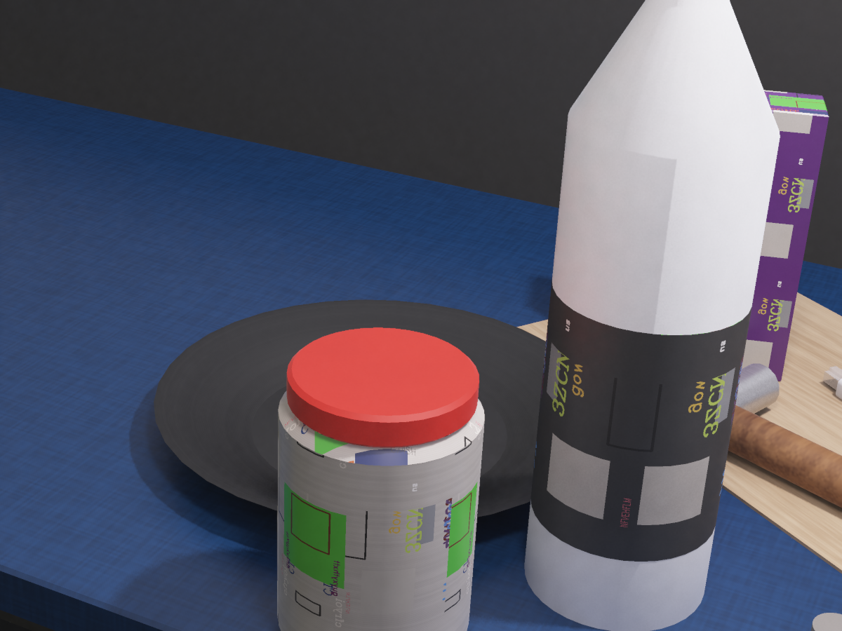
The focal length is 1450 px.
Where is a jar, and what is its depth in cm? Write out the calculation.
Pixel: (377, 484)
Edge pixels: (278, 479), (479, 480)
Span in pixels = sqrt((479 - 278)**2 + (480 - 479)**2) = 201 px
Real span ~ 8.5 cm
Depth = focal length * real span / span in pixels = 1450 * 8.5 / 201 = 61.3 cm
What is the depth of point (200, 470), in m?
0.734
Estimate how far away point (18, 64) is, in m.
1.475
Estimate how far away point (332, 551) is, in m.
0.602
